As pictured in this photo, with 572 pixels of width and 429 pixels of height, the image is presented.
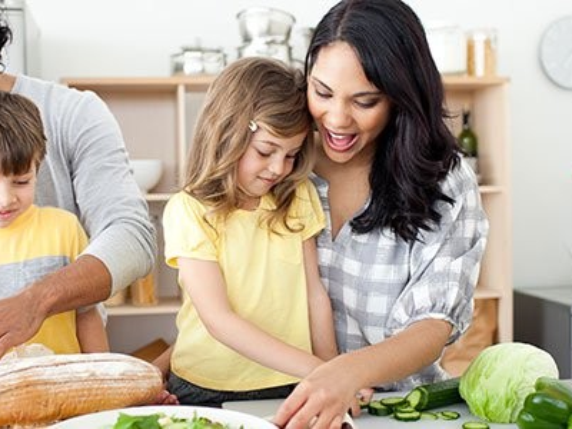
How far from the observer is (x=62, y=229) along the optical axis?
157 cm

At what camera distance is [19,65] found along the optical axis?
9.78ft

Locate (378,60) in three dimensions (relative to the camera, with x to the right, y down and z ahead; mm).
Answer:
(160, -267, 1459)

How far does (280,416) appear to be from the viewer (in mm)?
1170

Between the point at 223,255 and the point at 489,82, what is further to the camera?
the point at 489,82

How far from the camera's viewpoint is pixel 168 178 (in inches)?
150

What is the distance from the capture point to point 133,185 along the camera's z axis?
5.55 ft

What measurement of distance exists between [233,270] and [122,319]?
2302 millimetres

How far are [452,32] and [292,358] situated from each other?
2.51 metres

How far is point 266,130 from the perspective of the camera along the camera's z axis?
60.8 inches

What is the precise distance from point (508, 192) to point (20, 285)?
262 centimetres

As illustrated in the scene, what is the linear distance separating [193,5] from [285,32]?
0.59m

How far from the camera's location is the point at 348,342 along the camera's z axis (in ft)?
5.44

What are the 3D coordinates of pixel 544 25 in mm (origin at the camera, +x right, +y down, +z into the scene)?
(1255, -922, 4124)

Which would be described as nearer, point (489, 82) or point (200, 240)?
point (200, 240)

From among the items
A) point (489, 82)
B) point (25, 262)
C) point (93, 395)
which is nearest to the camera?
point (93, 395)

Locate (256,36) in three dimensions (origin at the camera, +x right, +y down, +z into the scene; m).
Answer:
(-0.12, -0.73, 3.41)

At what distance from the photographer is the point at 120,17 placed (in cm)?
375

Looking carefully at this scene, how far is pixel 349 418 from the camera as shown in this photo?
1.20 metres

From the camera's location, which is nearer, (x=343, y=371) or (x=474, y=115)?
(x=343, y=371)

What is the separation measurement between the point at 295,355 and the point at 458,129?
8.72 ft

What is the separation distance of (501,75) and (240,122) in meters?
2.76

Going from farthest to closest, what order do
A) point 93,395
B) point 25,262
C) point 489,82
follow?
point 489,82, point 25,262, point 93,395
